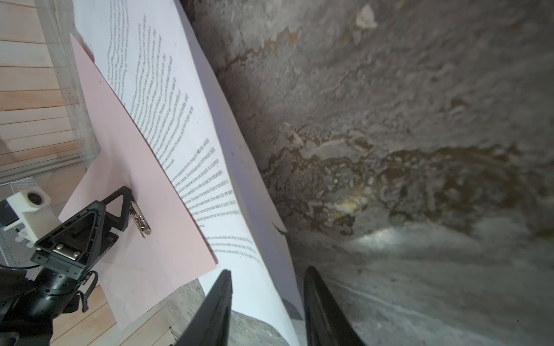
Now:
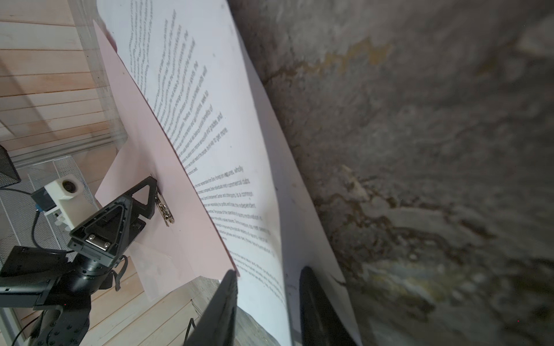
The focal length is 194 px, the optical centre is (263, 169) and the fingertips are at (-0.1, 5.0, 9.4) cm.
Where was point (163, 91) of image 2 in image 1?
[140, 90]
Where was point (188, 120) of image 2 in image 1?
[163, 112]
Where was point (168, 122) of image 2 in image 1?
[145, 121]
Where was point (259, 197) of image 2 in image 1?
[223, 161]
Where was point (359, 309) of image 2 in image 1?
[312, 247]
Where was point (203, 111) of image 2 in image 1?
[174, 97]
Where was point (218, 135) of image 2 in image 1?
[188, 115]
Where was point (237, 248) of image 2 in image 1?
[215, 229]
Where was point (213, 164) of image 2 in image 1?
[187, 148]
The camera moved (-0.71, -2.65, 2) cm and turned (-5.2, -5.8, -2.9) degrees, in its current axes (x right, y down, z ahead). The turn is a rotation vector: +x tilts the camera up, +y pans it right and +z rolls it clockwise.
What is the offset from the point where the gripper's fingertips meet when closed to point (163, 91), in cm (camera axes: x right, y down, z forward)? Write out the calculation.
In image 1: (140, 90)
Lens distortion: small
Without the rotation = (140, 90) rotated by (5.2, 5.8, 2.9) degrees = (166, 68)
Disparity in y = 68 - 91 = -23 px
Pixels from centre = 68 - 169 = -101 px
Depth = (focal length * move down - pixels from centre * move ahead) / disparity = (194 * (-2.65) - (-101) * 2) / (-23) = (-514.1 - (-202)) / (-23) = -312.1 / (-23) = 13.6 cm
Right of the camera: about -7.0 cm
Down from the camera: about -5.2 cm
Offset = (right, down, depth) - fingertips = (-7.0, -5.2, 13.6) - (-0.1, 5.0, 9.4) = (-6.9, -10.2, 4.2) cm
Between the fingers? no
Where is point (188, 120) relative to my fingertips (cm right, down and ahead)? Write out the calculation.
In image 1: (163, 112)
Lens distortion: small
Without the rotation = (163, 112) rotated by (5.2, 5.8, 2.9) degrees = (187, 91)
Disparity in y = 91 - 120 = -29 px
Pixels from centre = 91 - 169 = -78 px
Depth = (focal length * move down - pixels from centre * move ahead) / disparity = (194 * (-2.65) - (-78) * 2) / (-29) = (-514.1 - (-156)) / (-29) = -358.1 / (-29) = 12.3 cm
Right of the camera: about -4.7 cm
Down from the camera: about -2.9 cm
Offset = (right, down, depth) - fingertips = (-4.7, -2.9, 12.3) - (-0.1, 5.0, 9.4) = (-4.6, -7.9, 2.9) cm
Between the fingers? no
